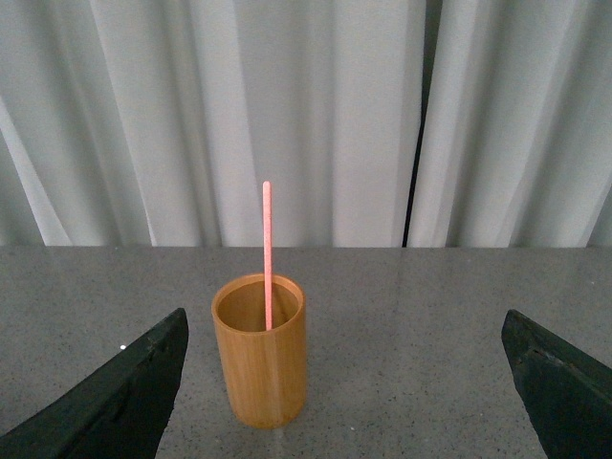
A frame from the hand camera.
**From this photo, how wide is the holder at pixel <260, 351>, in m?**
0.075 metres

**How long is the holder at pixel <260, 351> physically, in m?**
0.146 metres

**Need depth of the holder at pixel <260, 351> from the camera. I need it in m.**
0.307 metres

